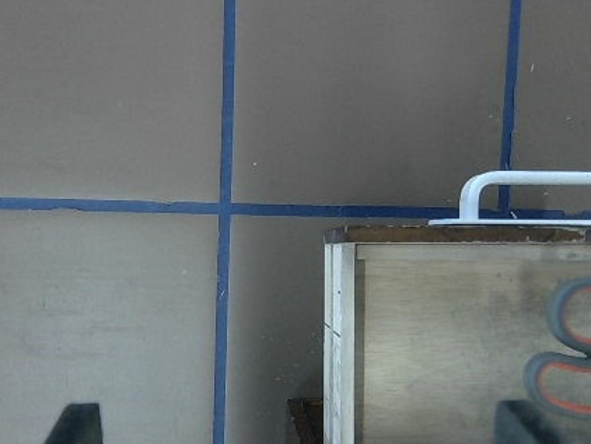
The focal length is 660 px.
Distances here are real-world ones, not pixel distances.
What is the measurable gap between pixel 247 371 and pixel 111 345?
11.9 centimetres

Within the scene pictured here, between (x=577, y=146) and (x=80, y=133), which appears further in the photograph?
(x=577, y=146)

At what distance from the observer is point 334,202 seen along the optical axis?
22.16 inches

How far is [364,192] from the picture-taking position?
0.566 metres

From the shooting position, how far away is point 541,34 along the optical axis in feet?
1.896

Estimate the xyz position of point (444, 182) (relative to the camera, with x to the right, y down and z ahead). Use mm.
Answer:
(127, -33, 573)

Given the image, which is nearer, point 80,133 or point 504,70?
point 80,133

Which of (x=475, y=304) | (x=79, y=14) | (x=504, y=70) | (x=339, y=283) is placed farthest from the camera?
(x=504, y=70)

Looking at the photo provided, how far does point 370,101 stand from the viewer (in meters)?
0.564

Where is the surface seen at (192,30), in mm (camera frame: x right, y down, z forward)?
(-86, -159, 546)

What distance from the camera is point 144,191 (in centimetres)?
54.6

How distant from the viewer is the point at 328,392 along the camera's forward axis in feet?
1.407

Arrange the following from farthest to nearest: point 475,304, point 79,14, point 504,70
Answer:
point 504,70
point 79,14
point 475,304

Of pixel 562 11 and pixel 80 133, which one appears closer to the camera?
pixel 80 133

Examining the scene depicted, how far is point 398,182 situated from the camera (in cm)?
56.9

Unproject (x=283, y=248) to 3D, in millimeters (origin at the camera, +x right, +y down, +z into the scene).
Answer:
(-10, 23, 559)

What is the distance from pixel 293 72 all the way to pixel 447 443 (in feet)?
1.033

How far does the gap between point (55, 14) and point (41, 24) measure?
0.014 m

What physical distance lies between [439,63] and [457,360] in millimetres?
258

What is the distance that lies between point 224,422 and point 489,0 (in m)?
0.424

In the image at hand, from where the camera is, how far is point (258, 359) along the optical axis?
0.560 m

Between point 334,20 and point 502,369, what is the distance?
309mm

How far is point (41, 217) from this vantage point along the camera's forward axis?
21.14 inches
